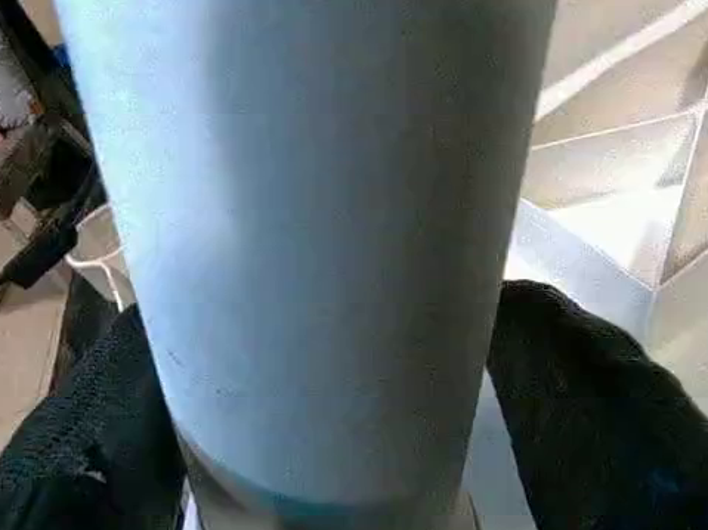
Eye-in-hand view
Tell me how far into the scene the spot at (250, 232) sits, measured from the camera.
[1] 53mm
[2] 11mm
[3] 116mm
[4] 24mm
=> [1]
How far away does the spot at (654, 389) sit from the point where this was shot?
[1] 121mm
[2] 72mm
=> [2]
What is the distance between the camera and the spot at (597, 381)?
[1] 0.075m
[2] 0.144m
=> [1]
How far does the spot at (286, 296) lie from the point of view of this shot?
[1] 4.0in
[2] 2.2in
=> [2]
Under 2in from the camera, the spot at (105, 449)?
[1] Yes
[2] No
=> [2]
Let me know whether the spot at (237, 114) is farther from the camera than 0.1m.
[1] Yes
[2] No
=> [2]
